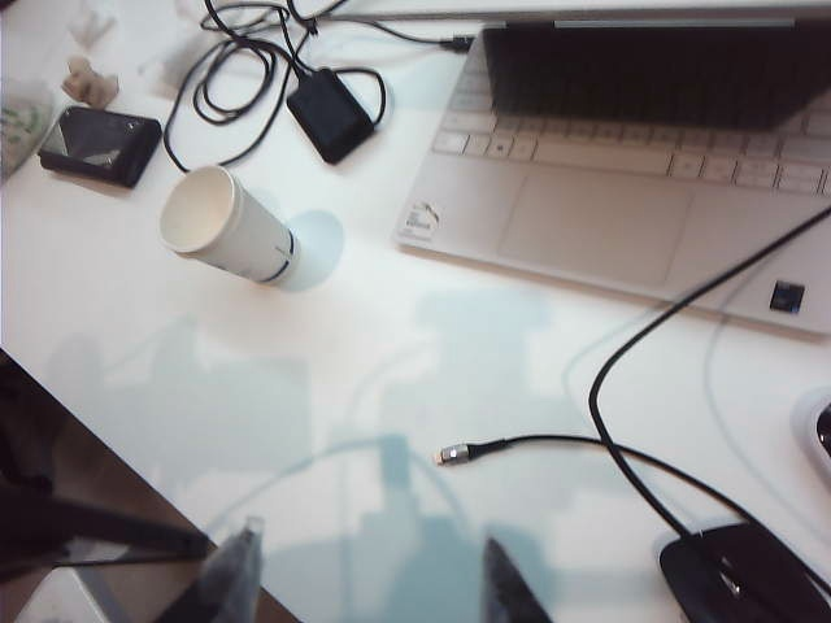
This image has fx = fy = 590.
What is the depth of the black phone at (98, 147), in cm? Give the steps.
True size ~ 8.1 cm
Edge pixels: (92, 177), (107, 111)
Size in the image = sqrt((107 - 92)**2 + (177 - 111)**2) = 68 px
Depth = focal length * true size / size in the image = 590 * 8.1 / 68 = 70.3 cm
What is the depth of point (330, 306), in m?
0.47
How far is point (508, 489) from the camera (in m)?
0.37
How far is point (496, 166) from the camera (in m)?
0.45
